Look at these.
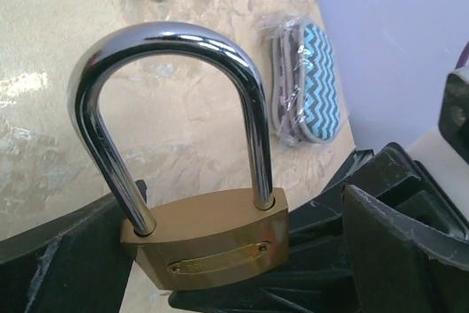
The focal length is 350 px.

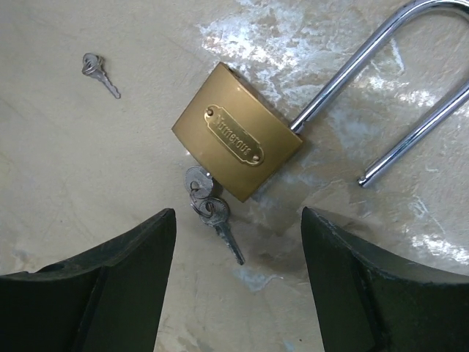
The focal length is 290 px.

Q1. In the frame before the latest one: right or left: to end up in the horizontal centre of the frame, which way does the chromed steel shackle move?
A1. right

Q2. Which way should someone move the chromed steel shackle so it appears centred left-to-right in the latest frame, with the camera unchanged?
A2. left

